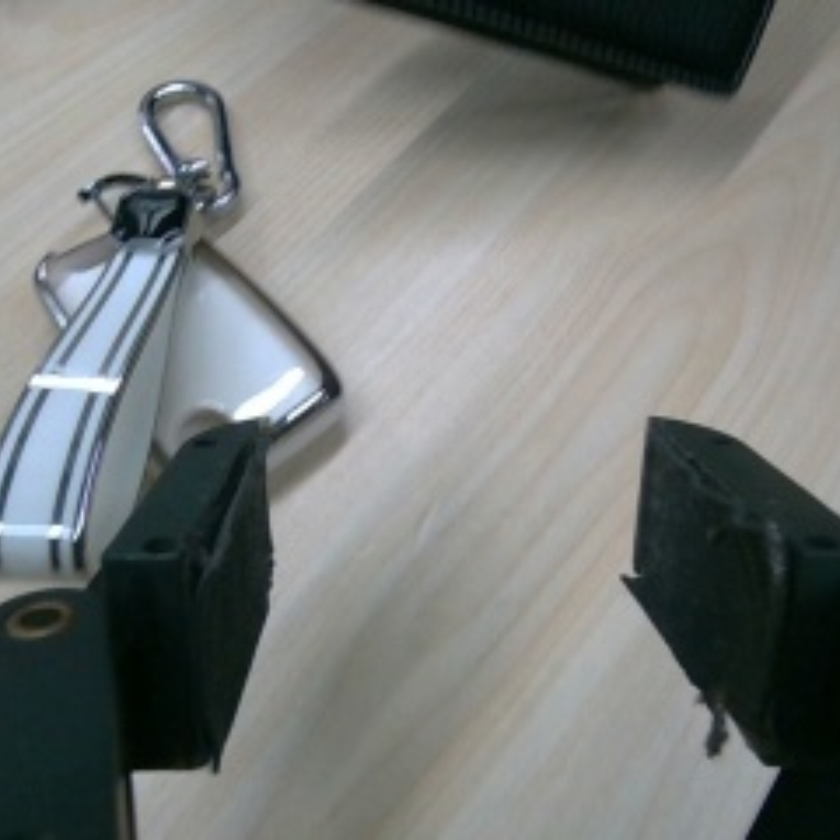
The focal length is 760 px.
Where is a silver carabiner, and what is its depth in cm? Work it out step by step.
Position in the image: (169, 96)
Opposite edges: (157, 155), (229, 142)
Span in the image = √((229 − 157)² + (155 − 142)²) = 73 px
Actual span ≈ 1.8 cm
Depth = focal length × actual span / span in the image = 760 × 1.8 / 73 = 18.7 cm
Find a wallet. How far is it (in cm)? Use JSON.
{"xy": [656, 43], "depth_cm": 17.2}
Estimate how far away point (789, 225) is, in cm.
19.3
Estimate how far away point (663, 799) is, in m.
0.135
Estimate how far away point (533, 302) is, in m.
0.179
